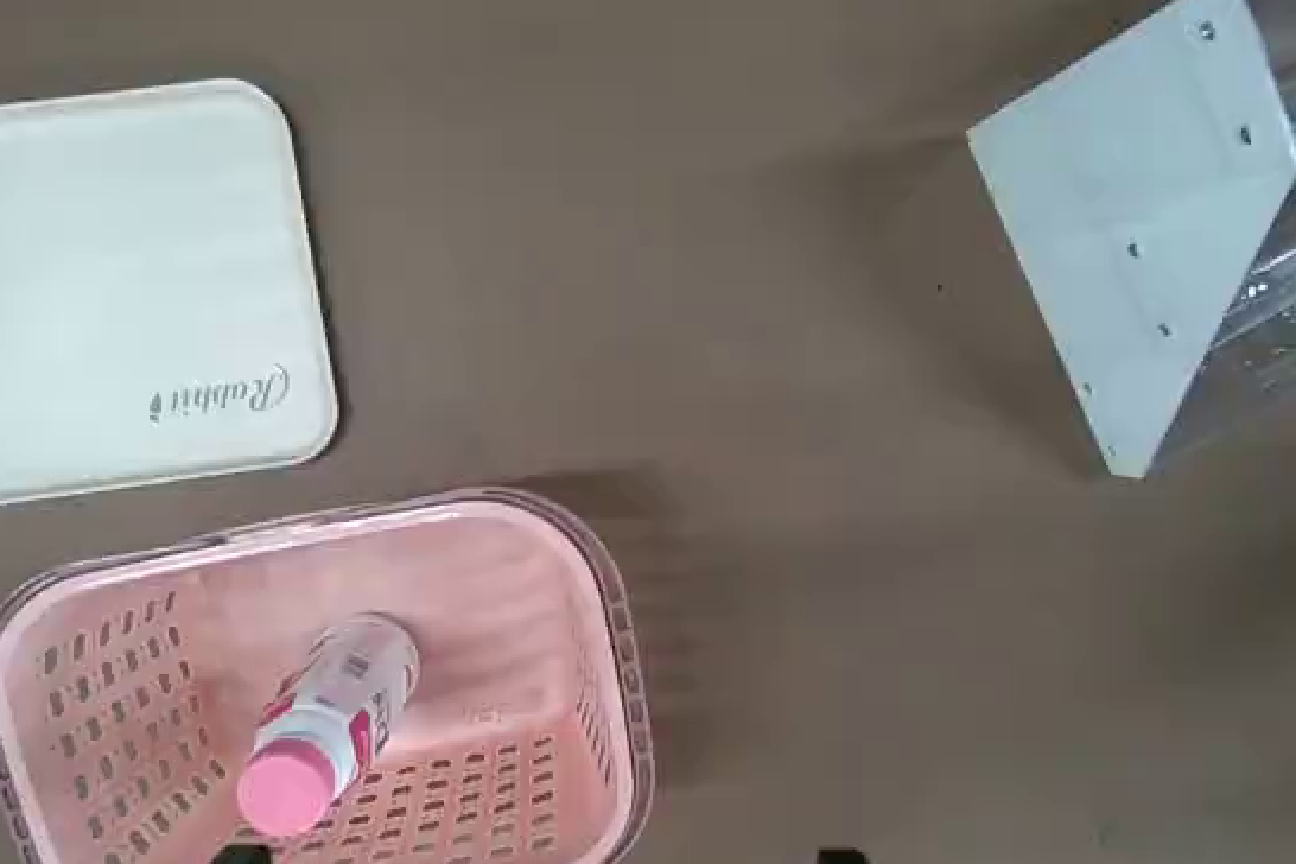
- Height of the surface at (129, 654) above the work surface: 7.2 cm.
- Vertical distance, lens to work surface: 58.1 cm.
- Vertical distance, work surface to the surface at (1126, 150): 12.8 cm.
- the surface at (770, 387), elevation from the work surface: 0.0 cm.
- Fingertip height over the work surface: 43.6 cm.
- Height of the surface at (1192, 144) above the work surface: 16.9 cm.
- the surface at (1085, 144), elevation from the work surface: 10.1 cm.
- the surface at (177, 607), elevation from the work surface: 1.9 cm.
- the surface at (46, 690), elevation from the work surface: 14.5 cm.
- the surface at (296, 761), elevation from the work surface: 20.1 cm.
